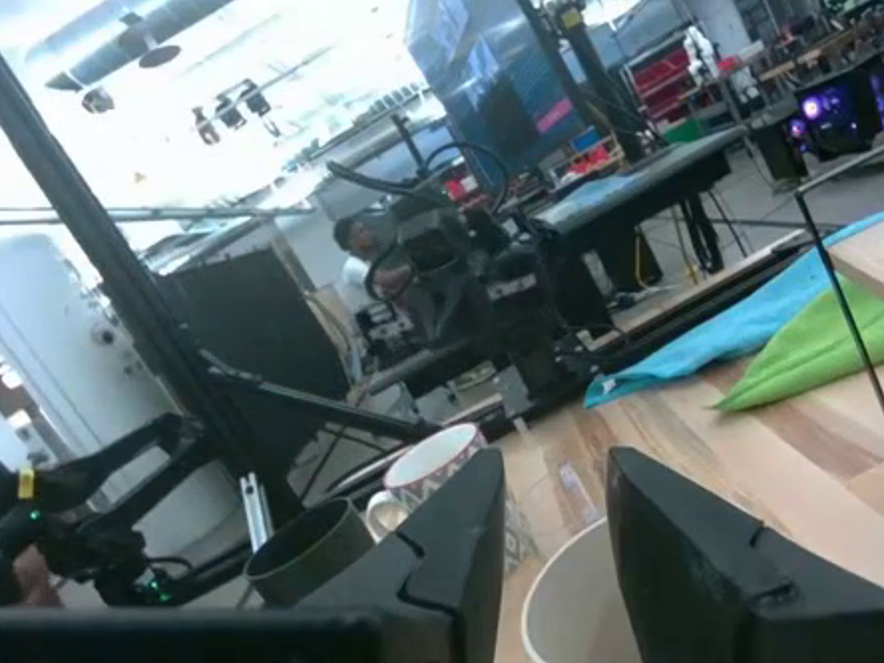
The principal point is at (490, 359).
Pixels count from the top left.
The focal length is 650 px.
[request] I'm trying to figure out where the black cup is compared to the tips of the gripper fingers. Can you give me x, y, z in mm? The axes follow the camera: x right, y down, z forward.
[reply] -116, 93, 284
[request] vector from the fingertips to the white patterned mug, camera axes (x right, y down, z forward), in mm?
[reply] -61, 61, 377
